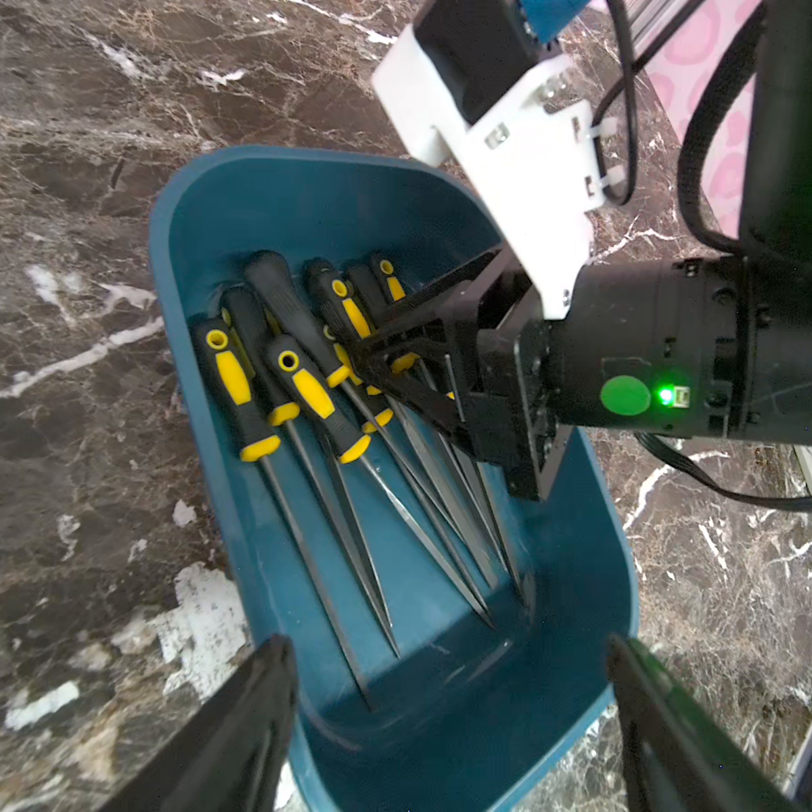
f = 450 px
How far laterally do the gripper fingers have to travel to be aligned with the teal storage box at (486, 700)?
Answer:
Around 16 millimeters to the right.
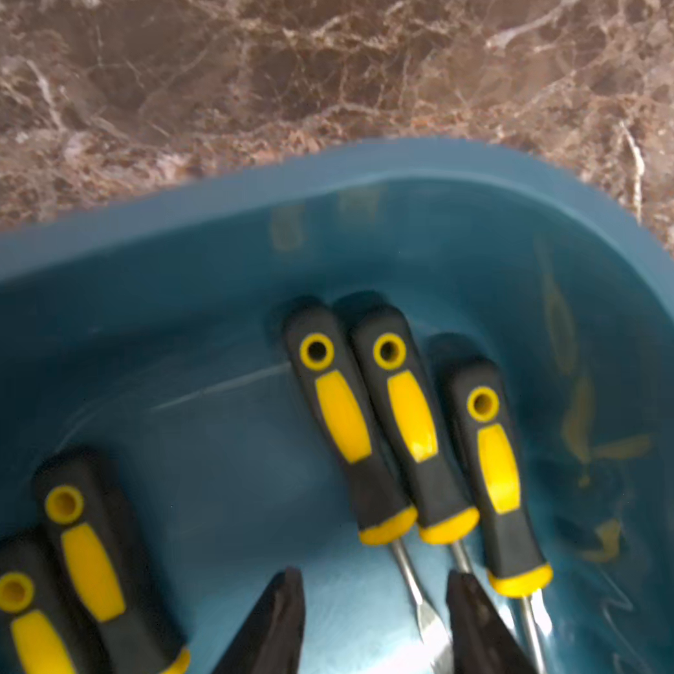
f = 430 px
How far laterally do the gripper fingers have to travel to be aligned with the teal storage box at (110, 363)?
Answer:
Around 67 millimeters to the left.
